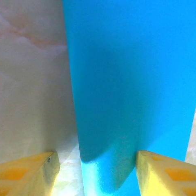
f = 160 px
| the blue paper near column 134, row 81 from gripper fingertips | 4.5 centimeters |
